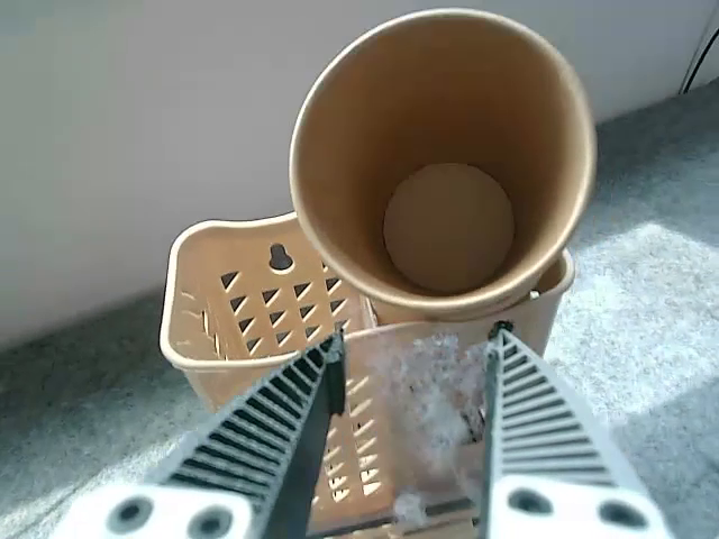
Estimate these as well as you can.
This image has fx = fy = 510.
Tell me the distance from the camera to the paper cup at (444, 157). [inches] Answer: about 7.8 inches
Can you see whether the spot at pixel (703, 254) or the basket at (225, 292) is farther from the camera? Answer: the spot at pixel (703, 254)
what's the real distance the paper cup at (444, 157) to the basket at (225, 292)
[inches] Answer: about 4.5 inches
